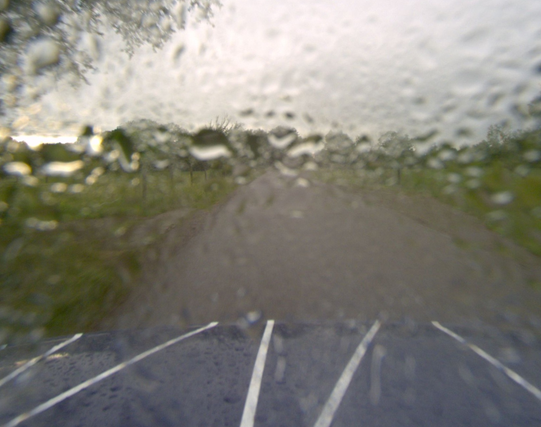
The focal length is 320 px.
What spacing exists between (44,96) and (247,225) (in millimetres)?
5294

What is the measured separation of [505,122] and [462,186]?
7060cm

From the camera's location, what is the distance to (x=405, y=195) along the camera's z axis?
42.6 feet

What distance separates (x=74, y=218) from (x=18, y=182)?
6.09m

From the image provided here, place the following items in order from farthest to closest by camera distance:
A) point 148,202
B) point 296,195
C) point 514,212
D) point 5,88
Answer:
point 296,195 > point 148,202 > point 514,212 > point 5,88

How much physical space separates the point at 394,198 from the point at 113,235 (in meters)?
10.1

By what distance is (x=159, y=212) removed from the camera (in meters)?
9.65

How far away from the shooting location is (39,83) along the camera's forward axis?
5.02 metres

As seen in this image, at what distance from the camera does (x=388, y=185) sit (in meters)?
15.6

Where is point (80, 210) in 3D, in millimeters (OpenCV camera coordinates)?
(-5695, -120, 9783)

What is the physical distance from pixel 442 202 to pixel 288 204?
5005mm

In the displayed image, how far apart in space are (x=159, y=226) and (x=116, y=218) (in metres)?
2.01

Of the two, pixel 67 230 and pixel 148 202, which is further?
pixel 148 202

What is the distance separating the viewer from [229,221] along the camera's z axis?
8460mm

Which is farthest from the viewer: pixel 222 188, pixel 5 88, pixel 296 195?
pixel 222 188

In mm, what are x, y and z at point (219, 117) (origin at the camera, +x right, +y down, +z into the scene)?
(-3775, -7082, 22785)

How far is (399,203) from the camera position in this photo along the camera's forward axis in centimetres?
1131

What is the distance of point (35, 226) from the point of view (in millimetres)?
8519

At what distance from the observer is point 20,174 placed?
386 centimetres

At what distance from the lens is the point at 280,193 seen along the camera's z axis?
13876 mm

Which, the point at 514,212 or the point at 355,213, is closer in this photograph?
the point at 514,212

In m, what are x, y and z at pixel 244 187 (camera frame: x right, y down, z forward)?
(-1.60, -1.70, 19.85)

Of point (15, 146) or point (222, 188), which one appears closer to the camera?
point (15, 146)
